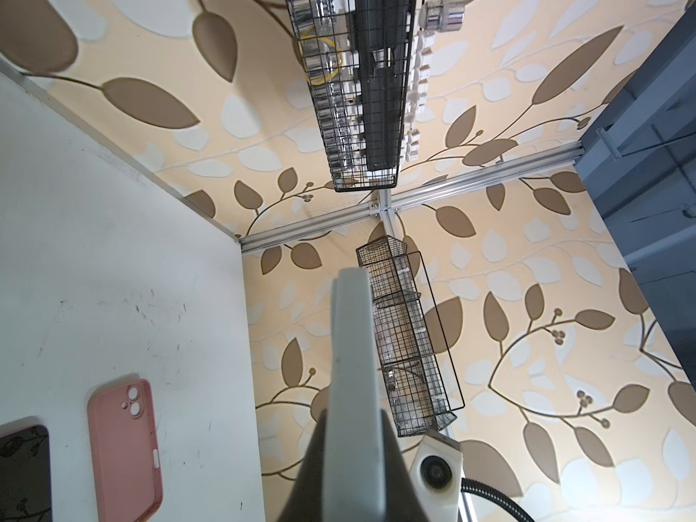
### Is the gap between the camera and pixel (81, 226) smaller than 20 cm? Answer in JSON.
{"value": false}

### Is the gap between the camera and pixel (48, 426) smaller than 10 cm? Answer in JSON.
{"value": false}

### Is the gap between the camera and pixel (174, 288) smaller than 40 cm? Answer in JSON.
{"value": false}

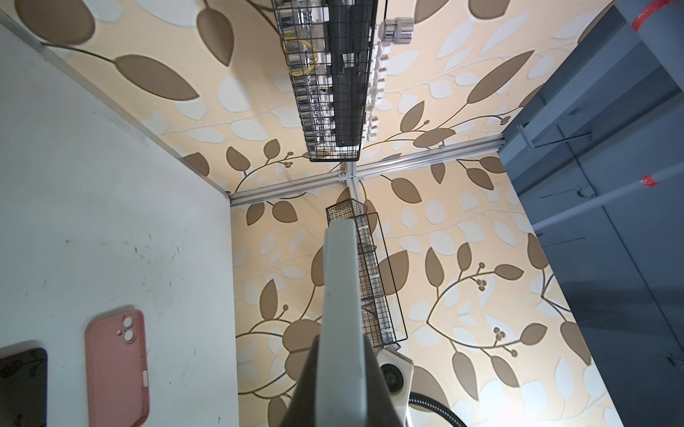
### Is the gap between the camera and pixel (482, 86) smaller than 100 cm? Answer in JSON.
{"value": true}

### Is the gap between the camera and pixel (167, 256) smaller than 20 cm? Answer in JSON.
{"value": false}

### Is the gap between the camera and pixel (216, 59) smaller than 30 cm? Answer in JSON.
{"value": false}

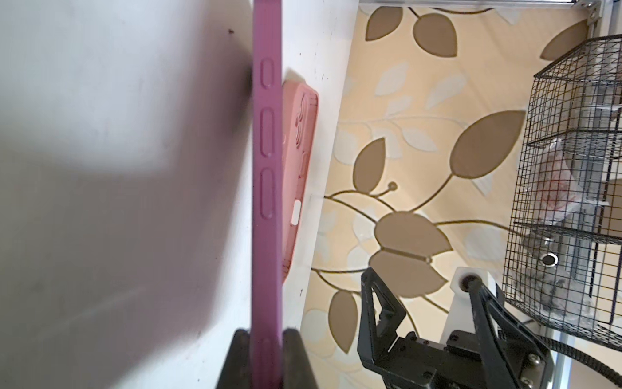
### Is the gap between the camera and pixel (79, 174) smaller than 2 cm? Answer in JSON.
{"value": false}

### Is the gap between the camera and pixel (372, 214) smaller than 100 cm? Answer in JSON.
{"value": true}

### Is the gap between the camera and pixel (588, 48) smaller than 100 cm? Answer in JSON.
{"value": true}

